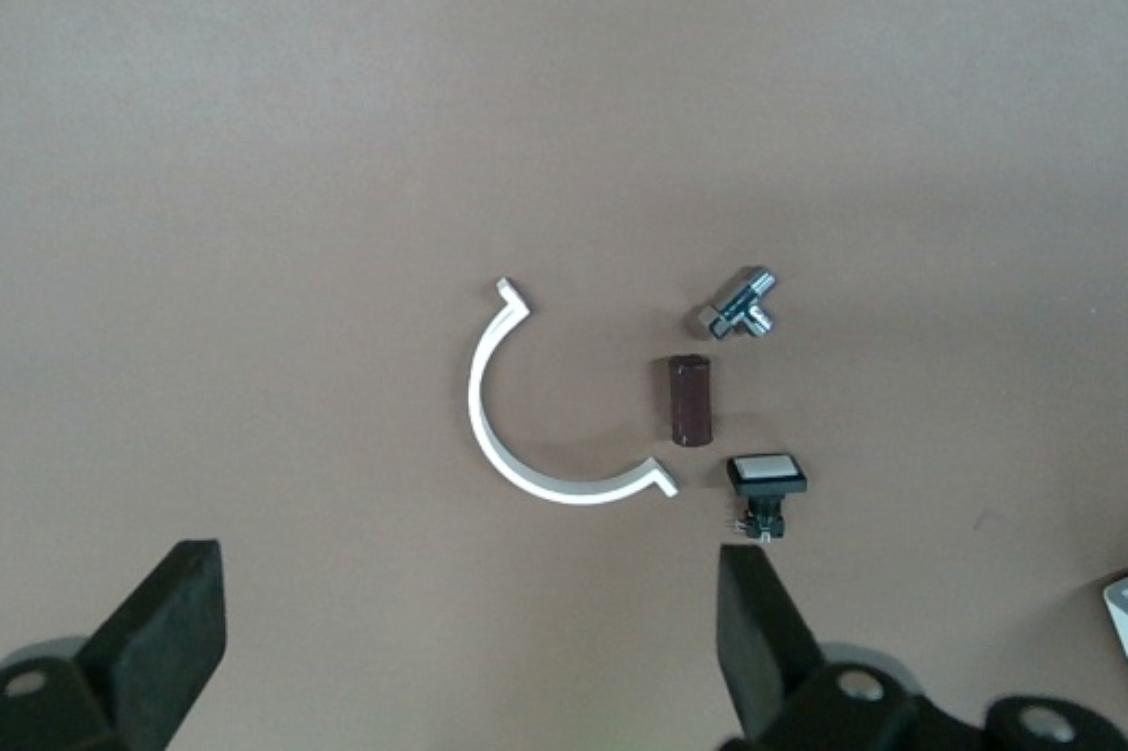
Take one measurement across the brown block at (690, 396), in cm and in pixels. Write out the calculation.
Physical span ≈ 6.4 cm
Edges: (687, 357), (694, 445)
Apparent span = √((694 - 687)² + (445 - 357)²) = 88 px
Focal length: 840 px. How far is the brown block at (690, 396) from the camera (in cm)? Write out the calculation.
Distance = focal length × physical span / apparent span = 840 × 6.4 / 88 = 61.1 cm
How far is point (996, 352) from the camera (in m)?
0.62
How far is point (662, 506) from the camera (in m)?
0.63
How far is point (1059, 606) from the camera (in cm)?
65.6
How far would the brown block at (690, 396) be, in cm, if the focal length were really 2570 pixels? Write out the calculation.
Distance = focal length × physical span / apparent span = 2570 × 6.4 / 88 = 186.9 cm
